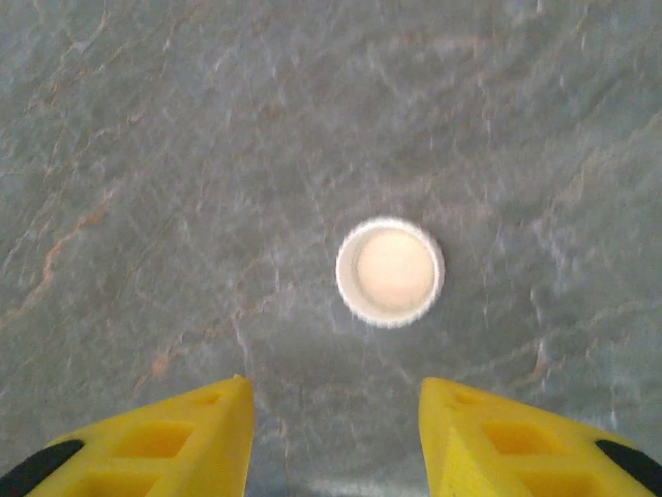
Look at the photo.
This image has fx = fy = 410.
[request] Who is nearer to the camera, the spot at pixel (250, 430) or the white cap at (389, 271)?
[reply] spot at pixel (250, 430)
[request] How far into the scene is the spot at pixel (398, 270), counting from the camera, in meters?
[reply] 0.167
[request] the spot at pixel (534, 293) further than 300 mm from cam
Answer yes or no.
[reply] no
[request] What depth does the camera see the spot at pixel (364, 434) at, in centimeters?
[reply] 17.9
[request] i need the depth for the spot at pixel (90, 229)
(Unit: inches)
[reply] 9.8
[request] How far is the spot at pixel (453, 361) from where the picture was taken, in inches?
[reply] 6.4
